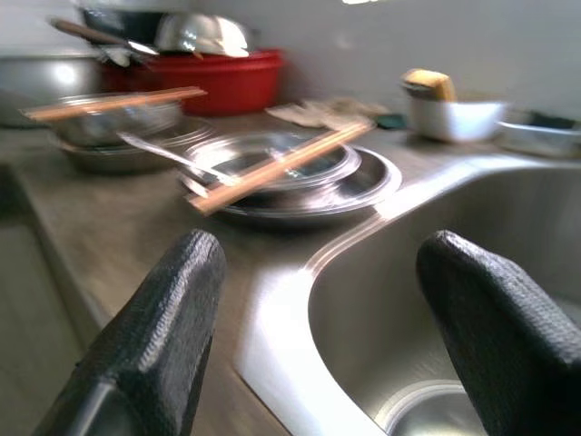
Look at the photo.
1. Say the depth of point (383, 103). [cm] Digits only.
68.2
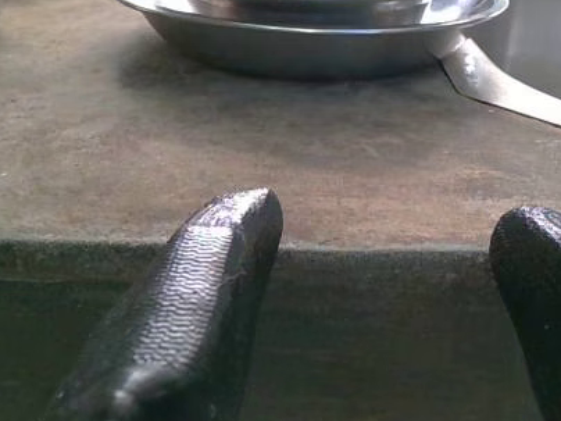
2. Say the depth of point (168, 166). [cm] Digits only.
17.3
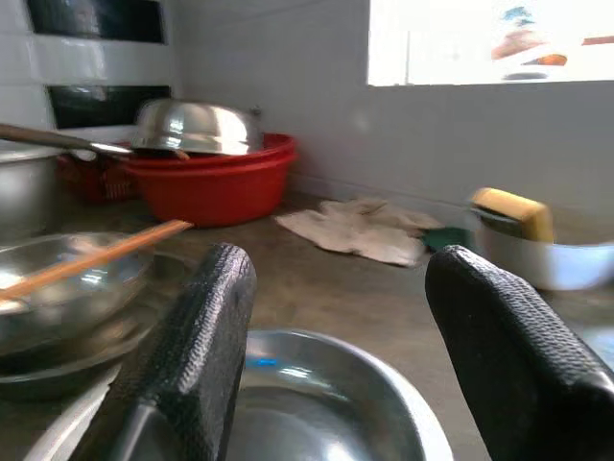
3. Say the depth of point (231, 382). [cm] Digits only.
7.4
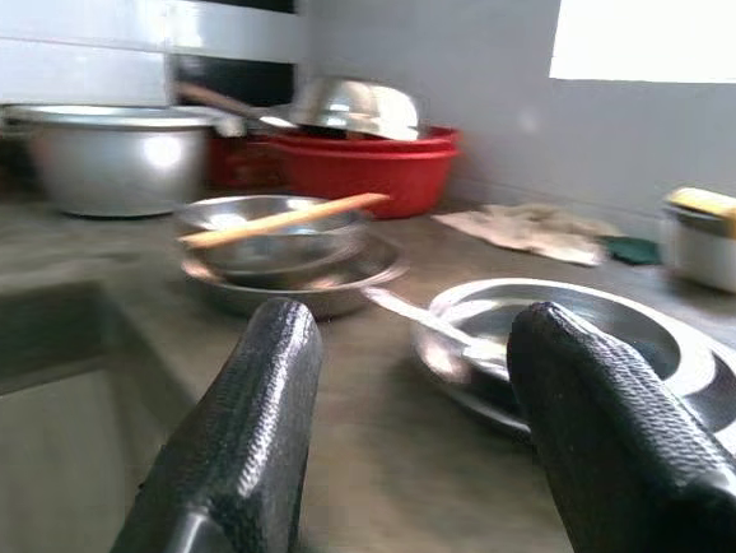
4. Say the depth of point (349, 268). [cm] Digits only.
41.0
